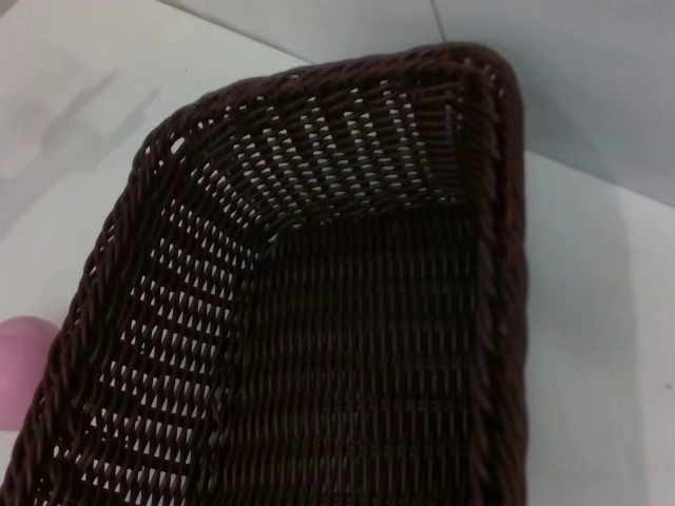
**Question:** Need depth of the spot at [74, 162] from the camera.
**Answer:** 60.4 centimeters.

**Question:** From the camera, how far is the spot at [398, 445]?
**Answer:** 36.2 centimeters.

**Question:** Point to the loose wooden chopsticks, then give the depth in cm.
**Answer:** Not in this picture.

